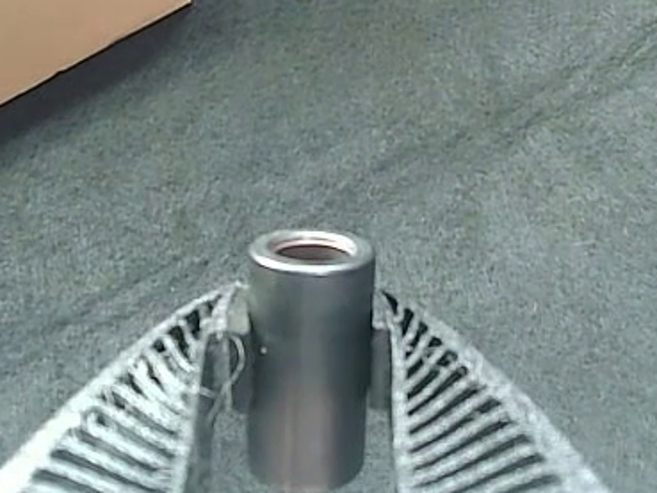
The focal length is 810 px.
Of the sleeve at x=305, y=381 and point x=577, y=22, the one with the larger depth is point x=577, y=22.
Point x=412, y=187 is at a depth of 22.0 cm.
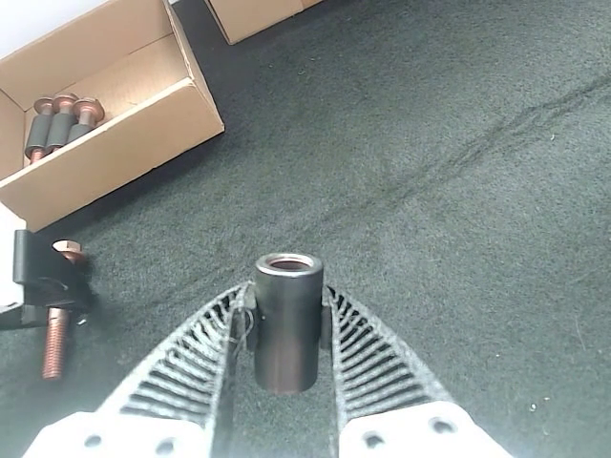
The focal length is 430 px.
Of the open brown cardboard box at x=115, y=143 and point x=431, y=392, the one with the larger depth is the open brown cardboard box at x=115, y=143.
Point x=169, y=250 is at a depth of 25.1 cm.
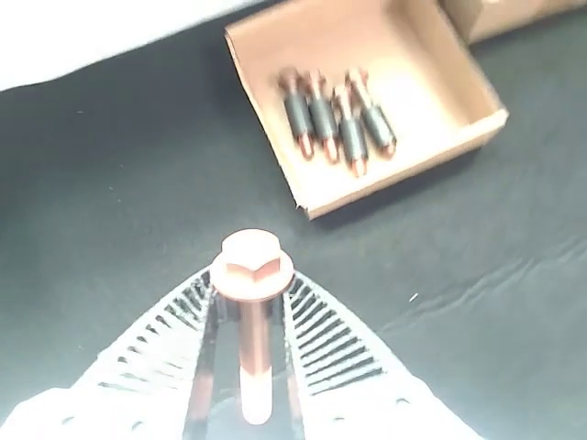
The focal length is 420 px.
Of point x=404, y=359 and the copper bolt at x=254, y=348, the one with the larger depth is point x=404, y=359.
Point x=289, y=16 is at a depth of 34.8 cm.
